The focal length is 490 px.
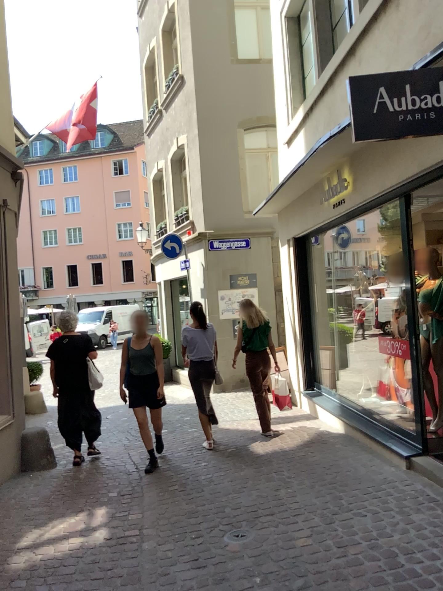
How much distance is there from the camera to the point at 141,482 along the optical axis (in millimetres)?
4582

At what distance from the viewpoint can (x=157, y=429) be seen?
4879 millimetres

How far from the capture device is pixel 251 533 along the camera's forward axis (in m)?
3.18

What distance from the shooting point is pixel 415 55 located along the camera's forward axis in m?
3.40

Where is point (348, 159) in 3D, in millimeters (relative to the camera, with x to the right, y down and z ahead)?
(1158, -1235, 4508)

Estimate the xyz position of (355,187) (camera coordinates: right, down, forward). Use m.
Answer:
(1.25, -1.01, 4.63)

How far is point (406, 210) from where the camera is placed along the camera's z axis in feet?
13.4

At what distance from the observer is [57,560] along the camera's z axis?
9.81 ft

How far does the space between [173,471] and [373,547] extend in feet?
7.95

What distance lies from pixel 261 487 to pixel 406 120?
2949 millimetres

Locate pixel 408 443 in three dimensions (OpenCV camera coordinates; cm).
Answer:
(162, 130, 428)

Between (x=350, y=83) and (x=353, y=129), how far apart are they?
28 centimetres

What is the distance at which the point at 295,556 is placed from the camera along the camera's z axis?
9.22 feet

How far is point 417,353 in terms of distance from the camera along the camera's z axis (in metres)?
4.02

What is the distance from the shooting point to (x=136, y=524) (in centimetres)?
354

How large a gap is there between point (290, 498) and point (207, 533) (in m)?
0.75
